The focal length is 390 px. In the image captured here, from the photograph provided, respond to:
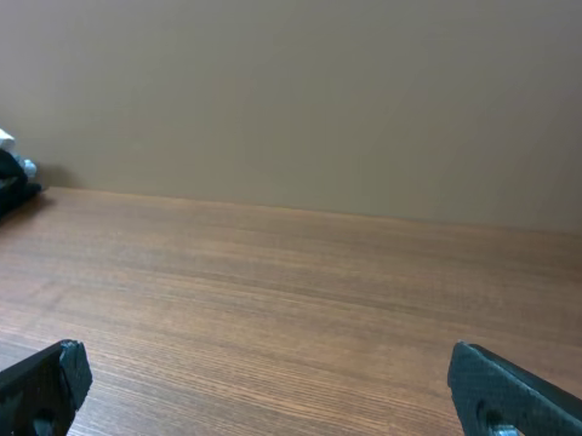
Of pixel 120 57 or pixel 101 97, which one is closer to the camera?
pixel 120 57

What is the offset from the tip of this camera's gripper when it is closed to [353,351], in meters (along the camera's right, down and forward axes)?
(0.062, 0.087, 0.266)

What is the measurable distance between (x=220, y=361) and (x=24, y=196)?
576 mm

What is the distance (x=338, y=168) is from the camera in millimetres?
609

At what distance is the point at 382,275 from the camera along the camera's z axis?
0.476 m

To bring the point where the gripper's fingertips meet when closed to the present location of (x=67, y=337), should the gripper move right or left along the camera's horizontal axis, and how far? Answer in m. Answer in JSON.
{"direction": "left", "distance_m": 0.217}

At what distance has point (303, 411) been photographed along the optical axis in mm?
304

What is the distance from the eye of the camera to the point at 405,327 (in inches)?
15.38

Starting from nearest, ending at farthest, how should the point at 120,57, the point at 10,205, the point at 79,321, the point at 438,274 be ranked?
1. the point at 79,321
2. the point at 438,274
3. the point at 120,57
4. the point at 10,205

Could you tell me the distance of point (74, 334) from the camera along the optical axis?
37.9cm

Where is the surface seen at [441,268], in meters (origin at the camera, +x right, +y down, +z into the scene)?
(0.183, 0.061, 0.490)

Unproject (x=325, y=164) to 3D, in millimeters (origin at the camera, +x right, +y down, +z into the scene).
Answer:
(52, -83, 611)

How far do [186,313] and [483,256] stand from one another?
37.3 centimetres

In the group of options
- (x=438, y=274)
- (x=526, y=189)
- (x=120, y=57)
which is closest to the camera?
(x=438, y=274)

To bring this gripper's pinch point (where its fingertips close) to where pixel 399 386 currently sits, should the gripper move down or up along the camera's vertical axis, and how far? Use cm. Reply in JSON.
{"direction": "down", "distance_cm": 10.4}

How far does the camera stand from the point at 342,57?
53.3cm

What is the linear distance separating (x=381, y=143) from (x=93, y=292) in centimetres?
42.9

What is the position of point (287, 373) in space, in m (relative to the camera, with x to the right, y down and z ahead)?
(-0.003, 0.134, 0.338)

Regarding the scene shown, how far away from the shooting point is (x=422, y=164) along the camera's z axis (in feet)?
1.885

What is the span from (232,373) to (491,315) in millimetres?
266

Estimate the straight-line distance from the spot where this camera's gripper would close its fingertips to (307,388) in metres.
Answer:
0.252

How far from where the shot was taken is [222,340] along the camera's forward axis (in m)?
0.373

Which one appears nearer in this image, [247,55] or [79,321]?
[79,321]

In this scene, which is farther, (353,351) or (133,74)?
(133,74)

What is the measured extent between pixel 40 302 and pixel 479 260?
1.725ft

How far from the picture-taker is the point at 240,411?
303mm

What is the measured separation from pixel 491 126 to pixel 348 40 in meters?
0.219
